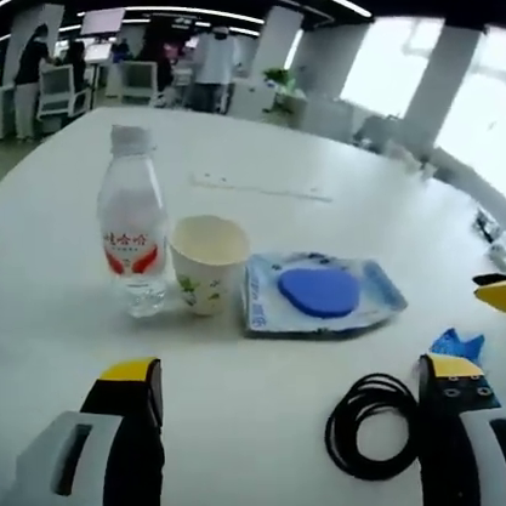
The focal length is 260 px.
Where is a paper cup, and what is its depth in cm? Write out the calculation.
Position in the image: (210, 245)
Edge pixels: (209, 215), (209, 314)
Span in pixels = 314 − 215 = 99 px
Real span ≈ 9.6 cm
Distance from the camera = focal length × real span / span in pixels = 260 × 9.6 / 99 = 25.2 cm
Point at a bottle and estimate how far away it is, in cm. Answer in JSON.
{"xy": [131, 211], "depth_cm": 15.0}
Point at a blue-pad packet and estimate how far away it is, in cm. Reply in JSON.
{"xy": [272, 316], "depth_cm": 26.2}
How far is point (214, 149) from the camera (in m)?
0.580
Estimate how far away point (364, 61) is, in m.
3.149
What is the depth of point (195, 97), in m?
2.250
